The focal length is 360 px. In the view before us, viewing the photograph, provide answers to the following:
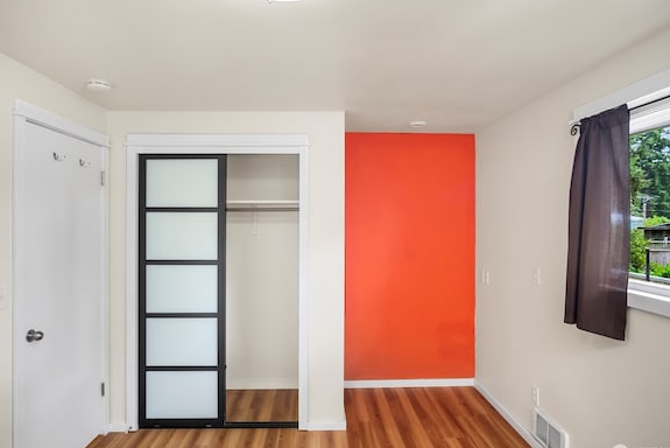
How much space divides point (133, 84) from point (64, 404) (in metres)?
2.16

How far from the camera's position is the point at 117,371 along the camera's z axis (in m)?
2.86

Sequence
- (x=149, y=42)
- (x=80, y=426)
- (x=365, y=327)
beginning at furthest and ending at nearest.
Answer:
(x=365, y=327)
(x=80, y=426)
(x=149, y=42)

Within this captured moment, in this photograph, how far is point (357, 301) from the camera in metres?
3.72

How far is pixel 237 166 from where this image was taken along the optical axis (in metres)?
3.66

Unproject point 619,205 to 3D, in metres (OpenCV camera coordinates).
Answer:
(1.47, -0.09, 1.92)

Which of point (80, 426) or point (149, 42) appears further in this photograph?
point (80, 426)

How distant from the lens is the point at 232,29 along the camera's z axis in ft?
5.48

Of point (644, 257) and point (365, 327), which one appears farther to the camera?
point (365, 327)

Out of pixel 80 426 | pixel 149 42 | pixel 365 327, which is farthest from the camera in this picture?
pixel 365 327

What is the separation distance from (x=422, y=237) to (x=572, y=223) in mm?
1672

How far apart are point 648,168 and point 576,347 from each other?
111 centimetres

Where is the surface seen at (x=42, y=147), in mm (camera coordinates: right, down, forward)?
(-1777, -462, 2160)

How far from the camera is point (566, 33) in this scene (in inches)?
68.4

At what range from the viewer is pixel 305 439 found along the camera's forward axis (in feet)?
9.11

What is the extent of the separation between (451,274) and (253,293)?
2.05 meters

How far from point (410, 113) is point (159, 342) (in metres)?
2.79

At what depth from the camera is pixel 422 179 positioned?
378 cm

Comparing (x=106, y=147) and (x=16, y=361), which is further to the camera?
(x=106, y=147)

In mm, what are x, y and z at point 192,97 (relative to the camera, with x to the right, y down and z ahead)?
(-1022, -904, 2581)

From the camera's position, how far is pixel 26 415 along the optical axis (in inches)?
80.6

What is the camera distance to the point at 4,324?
6.21 ft

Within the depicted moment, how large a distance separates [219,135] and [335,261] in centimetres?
138
